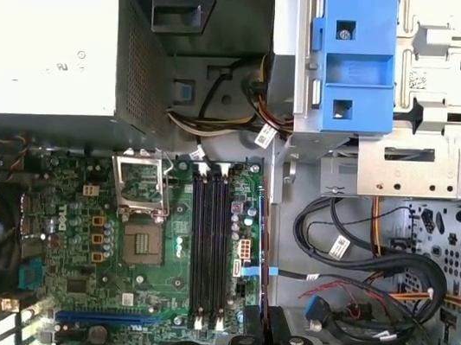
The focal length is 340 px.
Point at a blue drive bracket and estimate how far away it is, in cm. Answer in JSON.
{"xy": [354, 38], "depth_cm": 18.7}
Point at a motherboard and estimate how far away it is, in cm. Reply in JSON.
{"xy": [150, 239], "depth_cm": 34.5}
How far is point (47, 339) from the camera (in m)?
0.35
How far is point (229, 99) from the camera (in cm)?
35.1
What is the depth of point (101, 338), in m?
0.35
